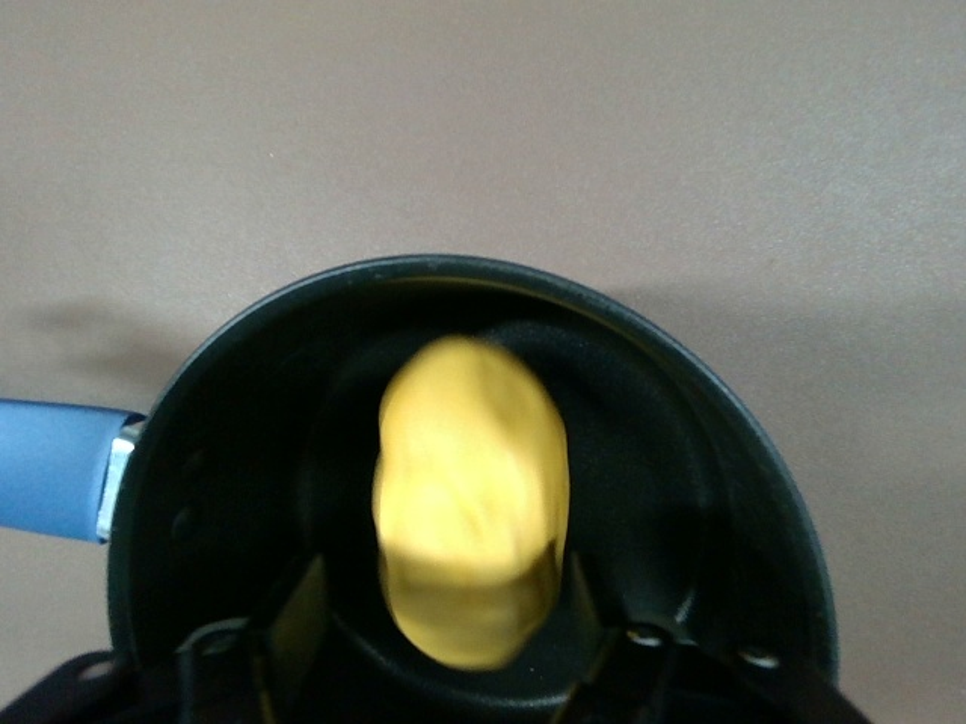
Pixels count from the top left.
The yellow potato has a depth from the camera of 136mm.
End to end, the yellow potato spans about 81mm.
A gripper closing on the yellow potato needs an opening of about 48mm.
